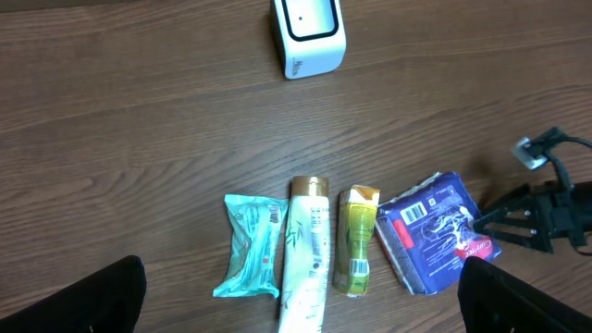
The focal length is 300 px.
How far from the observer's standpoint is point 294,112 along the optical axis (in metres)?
0.449

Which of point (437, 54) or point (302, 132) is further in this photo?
point (437, 54)

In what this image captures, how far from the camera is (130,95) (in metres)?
0.419

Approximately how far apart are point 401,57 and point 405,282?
1.149ft

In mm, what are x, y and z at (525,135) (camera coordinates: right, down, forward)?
(385, -54, 501)

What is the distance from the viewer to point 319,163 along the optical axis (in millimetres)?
439

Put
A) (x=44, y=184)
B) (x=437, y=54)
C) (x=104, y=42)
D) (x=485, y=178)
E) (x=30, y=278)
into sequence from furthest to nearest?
(x=437, y=54), (x=485, y=178), (x=104, y=42), (x=44, y=184), (x=30, y=278)

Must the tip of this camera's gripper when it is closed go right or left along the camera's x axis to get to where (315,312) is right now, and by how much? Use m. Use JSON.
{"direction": "right", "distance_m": 0.023}

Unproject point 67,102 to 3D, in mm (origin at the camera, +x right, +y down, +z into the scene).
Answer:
(-313, -89, 405)

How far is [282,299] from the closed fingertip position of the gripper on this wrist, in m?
0.295

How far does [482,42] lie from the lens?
0.527 metres

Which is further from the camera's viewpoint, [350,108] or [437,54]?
[437,54]

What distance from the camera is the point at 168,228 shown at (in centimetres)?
39.1

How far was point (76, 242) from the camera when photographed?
0.372 metres

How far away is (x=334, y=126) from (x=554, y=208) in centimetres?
28.3

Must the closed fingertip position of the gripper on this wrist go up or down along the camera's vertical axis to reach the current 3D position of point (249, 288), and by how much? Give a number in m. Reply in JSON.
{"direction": "down", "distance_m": 0.112}

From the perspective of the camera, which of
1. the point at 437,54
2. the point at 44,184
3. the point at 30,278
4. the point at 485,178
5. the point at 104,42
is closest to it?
the point at 30,278

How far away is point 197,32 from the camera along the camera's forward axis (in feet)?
1.483

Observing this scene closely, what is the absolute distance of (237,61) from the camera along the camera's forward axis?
1.483 ft

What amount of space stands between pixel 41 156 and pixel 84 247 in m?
0.133

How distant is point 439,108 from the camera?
1.598 feet

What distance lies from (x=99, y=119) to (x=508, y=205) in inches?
20.98

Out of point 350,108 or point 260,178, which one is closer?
point 260,178

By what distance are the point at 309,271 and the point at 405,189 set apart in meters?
0.195

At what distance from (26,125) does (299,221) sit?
14.97 inches

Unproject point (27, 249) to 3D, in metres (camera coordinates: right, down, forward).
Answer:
(-0.330, 0.100, 0.363)

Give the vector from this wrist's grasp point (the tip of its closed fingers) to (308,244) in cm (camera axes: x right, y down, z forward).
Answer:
(1.4, 6.1, 27.6)
